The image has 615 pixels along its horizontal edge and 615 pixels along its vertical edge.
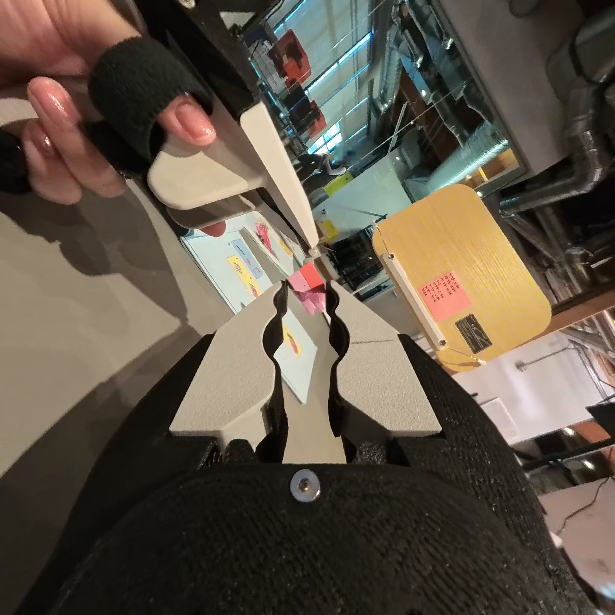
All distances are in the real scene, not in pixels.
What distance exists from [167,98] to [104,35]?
35 mm

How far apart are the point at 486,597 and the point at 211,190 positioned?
13.9 centimetres

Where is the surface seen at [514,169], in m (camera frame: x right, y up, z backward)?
(1.998, 1.330, -2.494)

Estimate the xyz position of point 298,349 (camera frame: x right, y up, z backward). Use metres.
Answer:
(-0.011, -0.053, -0.322)

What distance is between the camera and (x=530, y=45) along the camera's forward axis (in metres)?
2.12

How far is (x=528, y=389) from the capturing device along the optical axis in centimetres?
452.2

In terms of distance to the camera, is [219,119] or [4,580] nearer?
[4,580]

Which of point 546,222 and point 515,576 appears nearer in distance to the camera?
point 515,576

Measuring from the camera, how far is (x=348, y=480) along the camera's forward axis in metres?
0.05

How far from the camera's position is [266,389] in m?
0.07

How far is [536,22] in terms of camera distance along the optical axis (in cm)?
208.5

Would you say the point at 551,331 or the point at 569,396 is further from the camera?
the point at 569,396

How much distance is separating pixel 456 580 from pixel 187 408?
64 mm

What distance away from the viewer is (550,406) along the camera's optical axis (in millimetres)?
4502

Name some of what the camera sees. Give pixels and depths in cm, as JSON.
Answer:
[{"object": "wooden board", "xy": [466, 266], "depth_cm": 51.0}, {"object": "grey table", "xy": [83, 332], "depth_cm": 12.3}]

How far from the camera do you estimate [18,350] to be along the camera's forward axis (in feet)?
0.33

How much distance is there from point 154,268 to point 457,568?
208 mm

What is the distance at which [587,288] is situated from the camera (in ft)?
8.44
